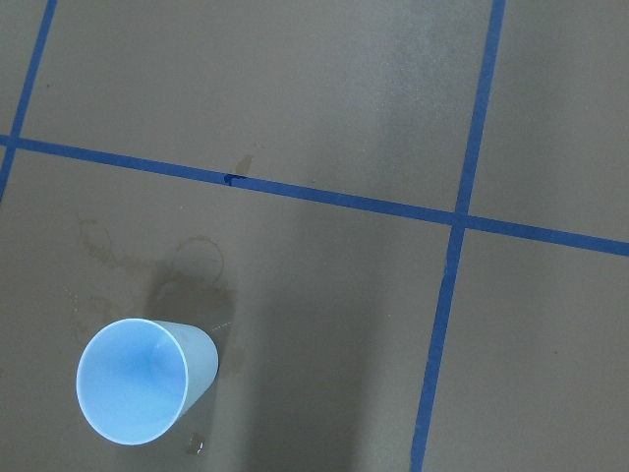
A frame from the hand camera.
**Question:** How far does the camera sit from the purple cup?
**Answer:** not visible

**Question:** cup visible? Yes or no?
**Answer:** yes

